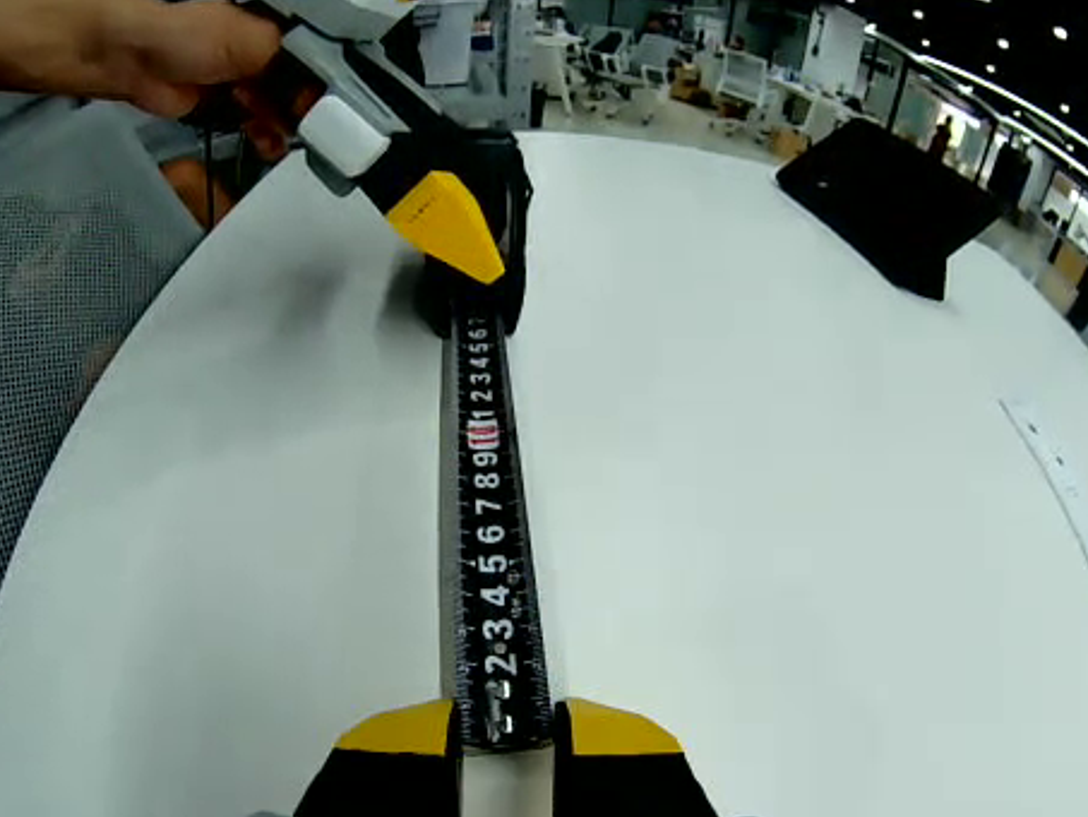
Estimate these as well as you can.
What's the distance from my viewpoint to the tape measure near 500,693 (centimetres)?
11.3 cm
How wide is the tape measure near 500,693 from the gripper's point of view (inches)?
1.0 in
